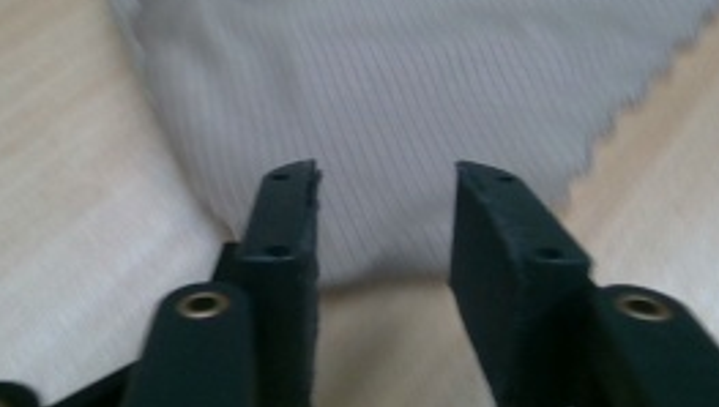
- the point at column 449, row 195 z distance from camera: 147 millimetres
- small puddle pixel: no small puddle in view
